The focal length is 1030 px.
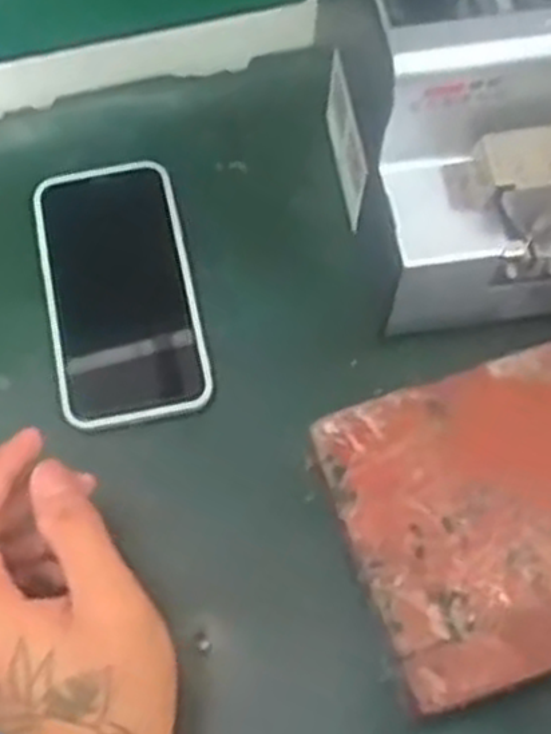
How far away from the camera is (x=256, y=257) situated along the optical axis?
1.798 ft

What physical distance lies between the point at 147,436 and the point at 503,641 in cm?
18.5

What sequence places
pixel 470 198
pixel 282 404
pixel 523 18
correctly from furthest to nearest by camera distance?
1. pixel 282 404
2. pixel 470 198
3. pixel 523 18

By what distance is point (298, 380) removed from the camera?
0.518 meters

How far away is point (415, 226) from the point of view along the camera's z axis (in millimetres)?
458

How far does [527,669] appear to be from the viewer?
42.7 centimetres

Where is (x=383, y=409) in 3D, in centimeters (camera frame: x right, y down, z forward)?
(4.8, 1.9, 46.6)

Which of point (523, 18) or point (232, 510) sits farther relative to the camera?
point (232, 510)

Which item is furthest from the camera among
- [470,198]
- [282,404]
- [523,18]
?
[282,404]

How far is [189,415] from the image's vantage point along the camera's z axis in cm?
50.3

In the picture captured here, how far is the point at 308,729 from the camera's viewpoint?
0.457m

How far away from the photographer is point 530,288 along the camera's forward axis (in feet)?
1.622

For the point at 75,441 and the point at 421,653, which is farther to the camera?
the point at 75,441

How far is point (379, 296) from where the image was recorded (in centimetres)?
53.9

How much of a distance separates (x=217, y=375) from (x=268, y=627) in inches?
4.81

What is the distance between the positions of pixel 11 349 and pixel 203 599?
159 mm

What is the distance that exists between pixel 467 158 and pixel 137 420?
0.653 feet

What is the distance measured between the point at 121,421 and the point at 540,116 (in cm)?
24.1

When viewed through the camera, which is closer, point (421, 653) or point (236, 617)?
point (421, 653)

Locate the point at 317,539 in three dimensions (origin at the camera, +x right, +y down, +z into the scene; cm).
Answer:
(1.9, 8.1, 49.1)

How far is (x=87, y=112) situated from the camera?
0.556 meters

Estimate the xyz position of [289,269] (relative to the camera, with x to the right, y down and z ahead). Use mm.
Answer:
(7, -52, 548)

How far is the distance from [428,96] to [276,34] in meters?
0.181
